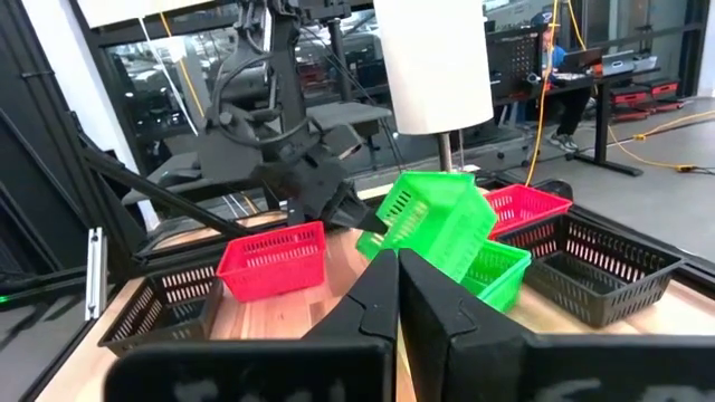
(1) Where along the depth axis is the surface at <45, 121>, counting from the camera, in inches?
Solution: 21 inches
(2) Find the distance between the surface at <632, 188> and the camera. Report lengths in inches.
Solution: 102 inches
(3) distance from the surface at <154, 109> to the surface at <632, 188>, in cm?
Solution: 404 centimeters
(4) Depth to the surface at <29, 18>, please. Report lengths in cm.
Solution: 52 centimeters
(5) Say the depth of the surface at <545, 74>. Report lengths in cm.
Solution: 235 centimeters
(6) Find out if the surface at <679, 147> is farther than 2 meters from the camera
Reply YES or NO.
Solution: YES
